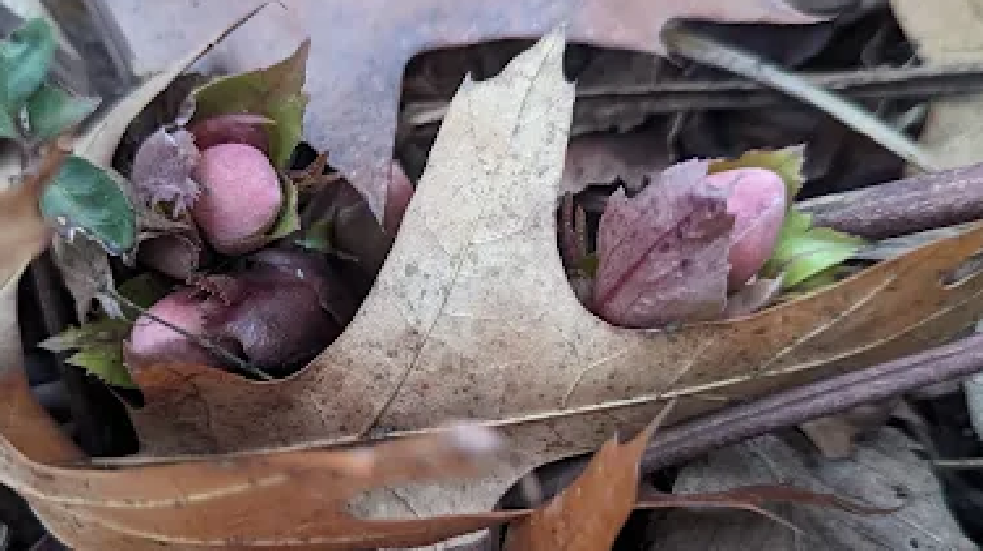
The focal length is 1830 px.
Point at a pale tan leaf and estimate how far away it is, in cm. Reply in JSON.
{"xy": [537, 332], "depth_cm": 25.0}
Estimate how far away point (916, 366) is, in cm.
25.4
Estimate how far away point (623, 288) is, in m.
0.25
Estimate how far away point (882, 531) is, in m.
0.27
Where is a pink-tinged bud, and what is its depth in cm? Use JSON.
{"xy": [751, 218], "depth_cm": 25.1}
